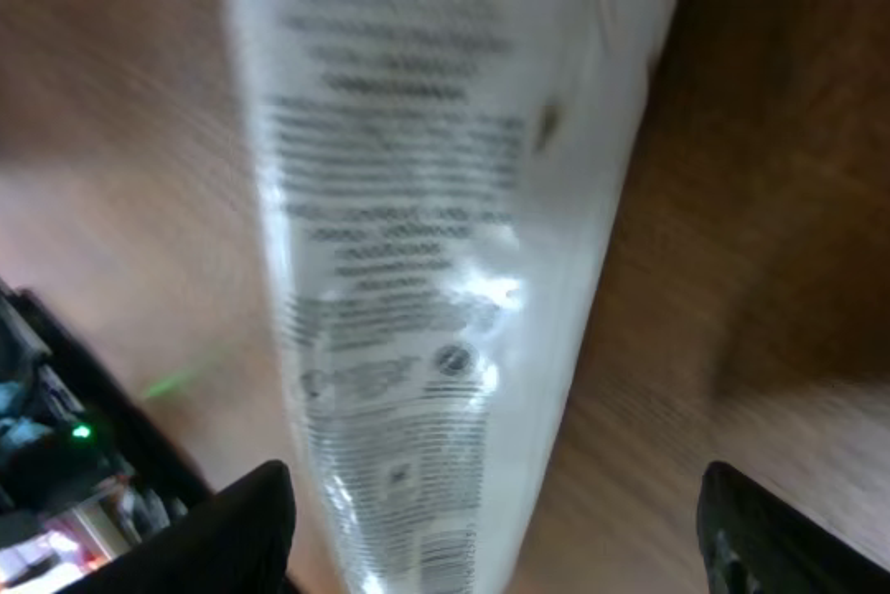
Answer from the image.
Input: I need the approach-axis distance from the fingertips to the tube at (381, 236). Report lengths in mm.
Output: 10 millimetres
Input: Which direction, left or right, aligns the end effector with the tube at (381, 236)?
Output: Left
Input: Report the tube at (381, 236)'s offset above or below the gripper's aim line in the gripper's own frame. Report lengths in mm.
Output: 44 millimetres up
